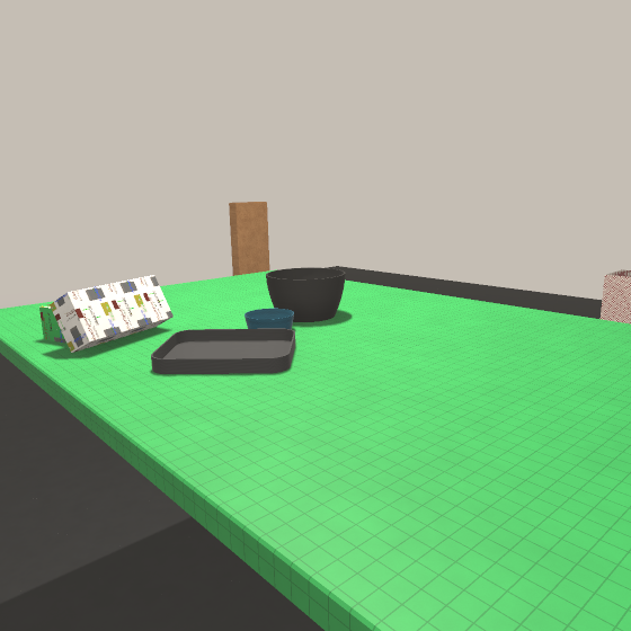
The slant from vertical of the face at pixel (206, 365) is 0 deg.
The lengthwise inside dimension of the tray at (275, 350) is 179 millimetres.
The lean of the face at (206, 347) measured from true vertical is 90 deg.
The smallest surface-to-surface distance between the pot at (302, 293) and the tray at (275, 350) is 109 millimetres.
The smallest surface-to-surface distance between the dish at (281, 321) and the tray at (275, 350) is 26 millimetres.
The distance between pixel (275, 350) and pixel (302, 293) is 172 millimetres.
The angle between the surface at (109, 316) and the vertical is 27 deg.
